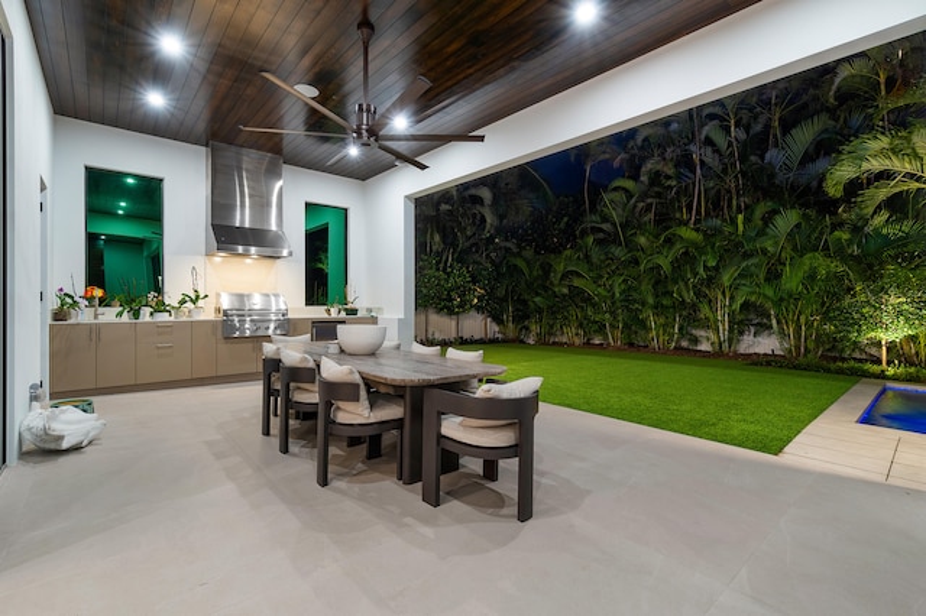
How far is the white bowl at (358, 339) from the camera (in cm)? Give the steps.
Opposite edges: (337, 339), (385, 339)
True size: about 36.9 cm
Size in the image = 385 - 337 = 48 px
Focal length: about 430 px
Distance = focal length * true size / size in the image = 430 * 36.9 / 48 = 330.6 cm
